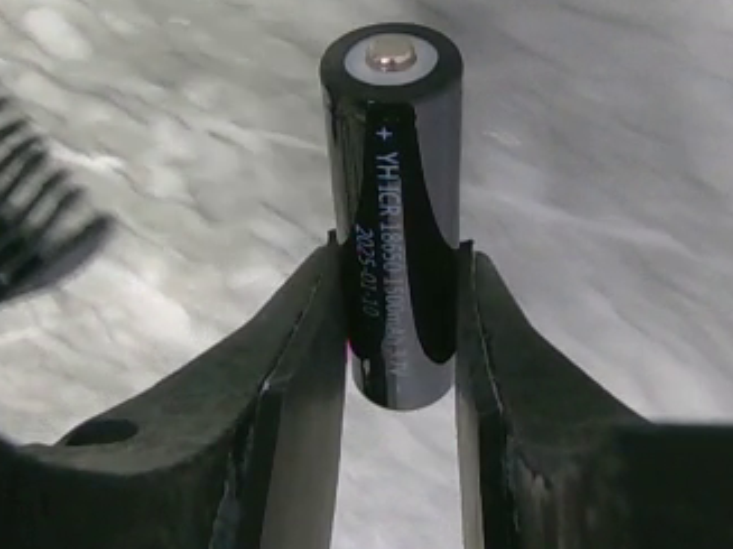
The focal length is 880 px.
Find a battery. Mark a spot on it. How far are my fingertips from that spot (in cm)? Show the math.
Where the fingertips would meet: at (399, 270), depth ≈ 14.9 cm
Battery: at (393, 77), depth ≈ 11.0 cm
Forward = object depth - fingertip depth = 11.0 - 14.9 = -3.9 cm
Right of the fingertips ≈ 0.1 cm
Down from the fingertips ≈ -2.9 cm
Distance = sqrt(forward^2 + right^2 + down^2) = sqrt((-3.9)^2 + 0.1^2 + (-2.9)^2) = 4.9 cm
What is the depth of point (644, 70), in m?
0.146
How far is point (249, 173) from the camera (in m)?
0.155
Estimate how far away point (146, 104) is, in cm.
14.4
